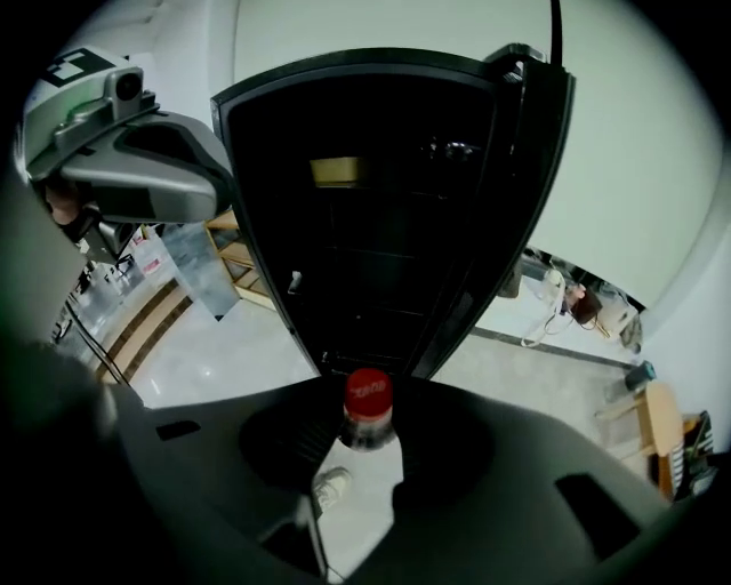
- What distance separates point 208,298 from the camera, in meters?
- 0.976 m
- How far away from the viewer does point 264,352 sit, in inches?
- 37.8 in
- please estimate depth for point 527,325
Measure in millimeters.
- 853 mm
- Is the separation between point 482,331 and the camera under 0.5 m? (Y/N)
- N
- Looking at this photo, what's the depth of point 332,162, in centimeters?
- 28.4 cm
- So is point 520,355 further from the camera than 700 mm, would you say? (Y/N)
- Y
